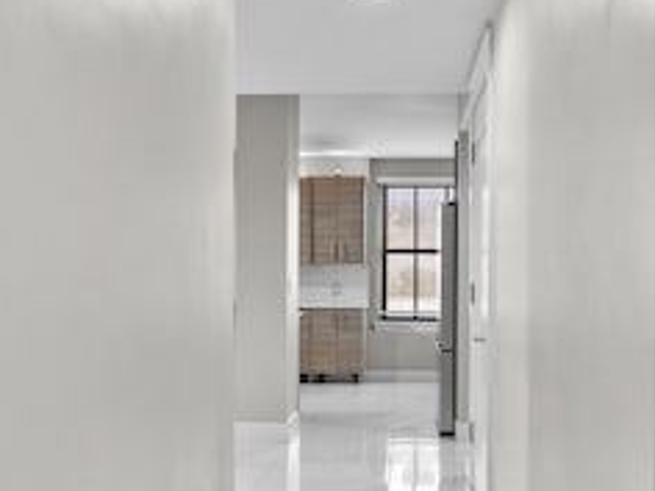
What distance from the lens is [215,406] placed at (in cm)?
315

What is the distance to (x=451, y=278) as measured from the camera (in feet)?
25.3

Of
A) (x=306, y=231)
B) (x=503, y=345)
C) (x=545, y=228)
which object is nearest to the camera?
(x=545, y=228)

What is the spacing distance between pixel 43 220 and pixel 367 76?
4.57 metres

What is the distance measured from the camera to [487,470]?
4793mm

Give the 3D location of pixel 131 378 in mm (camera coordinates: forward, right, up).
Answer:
(2224, -424, -292)

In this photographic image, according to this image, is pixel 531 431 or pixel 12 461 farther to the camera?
pixel 531 431

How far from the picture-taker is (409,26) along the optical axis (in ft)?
16.1

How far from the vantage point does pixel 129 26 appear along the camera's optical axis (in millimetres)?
2210

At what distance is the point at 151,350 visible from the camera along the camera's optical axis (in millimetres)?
2395

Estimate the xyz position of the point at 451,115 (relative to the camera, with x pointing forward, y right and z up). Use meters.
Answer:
(8.47, 1.05, 1.10)

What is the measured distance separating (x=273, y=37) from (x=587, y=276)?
3.31m

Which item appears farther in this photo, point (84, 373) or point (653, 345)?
point (84, 373)

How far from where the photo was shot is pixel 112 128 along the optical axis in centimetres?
209

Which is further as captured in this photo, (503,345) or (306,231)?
(306,231)

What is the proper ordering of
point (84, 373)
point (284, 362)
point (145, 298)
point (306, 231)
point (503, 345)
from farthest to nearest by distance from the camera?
point (306, 231) → point (284, 362) → point (503, 345) → point (145, 298) → point (84, 373)

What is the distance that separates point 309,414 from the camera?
901 centimetres

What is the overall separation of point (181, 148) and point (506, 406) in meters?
1.92

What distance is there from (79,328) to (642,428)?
1.03 meters

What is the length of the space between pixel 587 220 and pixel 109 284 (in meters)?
1.03

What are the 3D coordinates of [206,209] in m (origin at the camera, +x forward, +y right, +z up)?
(3.03, -0.36, 0.11)

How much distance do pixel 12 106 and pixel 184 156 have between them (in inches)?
44.6

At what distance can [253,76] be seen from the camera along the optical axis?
20.3ft
